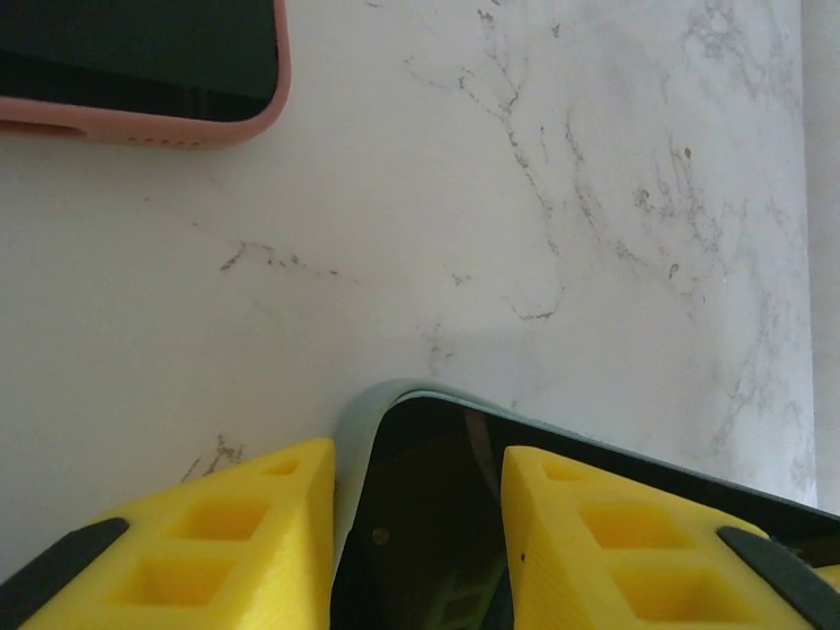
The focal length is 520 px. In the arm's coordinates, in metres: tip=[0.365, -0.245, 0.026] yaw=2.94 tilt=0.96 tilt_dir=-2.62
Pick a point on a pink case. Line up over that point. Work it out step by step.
Pink case: at (21, 117)
Where the gripper would land: (401, 467)
Gap right in the picture ≈ -0.061 m
Gap up in the picture ≈ 0.051 m
Picture right, in the arm's axes = (cos(yaw), sin(yaw)) = (cos(2.94), sin(2.94)) = (-0.980, 0.200)
Picture up, in the arm's axes = (-sin(yaw), cos(yaw)) = (-0.200, -0.980)
Move = gap right × picture right + gap up × picture up = -0.061 × (-0.980, 0.200) + 0.051 × (-0.200, -0.980) = (0.050, -0.062) m
Target = tip + move = (0.365, -0.245) + (0.050, -0.062) = (0.415, -0.307) m
Length of the move = √(0.050² + (-0.062)²) = 0.080 m
Lined up already (within 0.02 m)? 0.080 ≥ 0.02, so no
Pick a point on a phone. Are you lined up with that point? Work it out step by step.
Phone: at (159, 72)
Where the gripper would land: (401, 467)
Gap right in the picture ≈ -0.046 m
Gap up in the picture ≈ 0.061 m
Picture right, in the arm's axes = (cos(yaw), sin(yaw)) = (cos(2.94), sin(2.94)) = (-0.980, 0.200)
Picture up, in the arm's axes = (-sin(yaw), cos(yaw)) = (-0.200, -0.980)
Move = gap right × picture right + gap up × picture up = -0.046 × (-0.980, 0.200) + 0.061 × (-0.200, -0.980) = (0.033, -0.069) m
Target = tip + move = (0.365, -0.245) + (0.033, -0.069) = (0.398, -0.314) m
Length of the move = √(0.033² + (-0.069)²) = 0.076 m
Lined up (within 0.02 m)? 0.076 ≥ 0.02, so no
